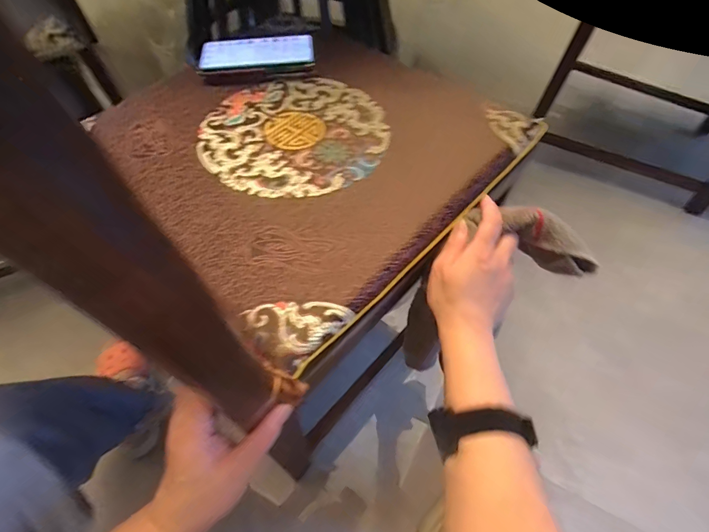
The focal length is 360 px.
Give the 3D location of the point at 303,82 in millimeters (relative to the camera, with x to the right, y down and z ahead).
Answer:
(-69, -250, 494)

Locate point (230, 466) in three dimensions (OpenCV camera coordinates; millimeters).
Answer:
(-94, 152, 275)

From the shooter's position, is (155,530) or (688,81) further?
(688,81)

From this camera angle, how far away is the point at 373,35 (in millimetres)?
1082

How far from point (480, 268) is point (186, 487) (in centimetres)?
30.1

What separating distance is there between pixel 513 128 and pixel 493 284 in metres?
0.223

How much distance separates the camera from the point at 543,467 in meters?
0.685

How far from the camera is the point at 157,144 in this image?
0.429 m

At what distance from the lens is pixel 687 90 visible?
204.5 cm

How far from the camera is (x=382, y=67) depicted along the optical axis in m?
1.165

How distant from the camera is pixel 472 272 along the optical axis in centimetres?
34.5

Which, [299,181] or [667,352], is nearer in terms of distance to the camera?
[299,181]

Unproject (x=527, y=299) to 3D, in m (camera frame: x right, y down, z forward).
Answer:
(0.429, 0.083, 0.896)

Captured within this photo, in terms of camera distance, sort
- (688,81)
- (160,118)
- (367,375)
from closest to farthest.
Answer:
1. (160,118)
2. (367,375)
3. (688,81)

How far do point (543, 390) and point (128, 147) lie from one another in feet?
2.822

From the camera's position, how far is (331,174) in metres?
0.410

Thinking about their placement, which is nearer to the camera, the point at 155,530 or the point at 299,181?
the point at 155,530

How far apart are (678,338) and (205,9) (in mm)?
1502

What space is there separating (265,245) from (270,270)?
31mm

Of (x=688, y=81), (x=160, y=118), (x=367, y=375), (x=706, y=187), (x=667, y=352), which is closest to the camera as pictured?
(x=160, y=118)

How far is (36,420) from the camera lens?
0.356 meters

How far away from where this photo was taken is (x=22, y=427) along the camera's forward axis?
1.132ft

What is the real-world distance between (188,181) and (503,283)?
1.148ft
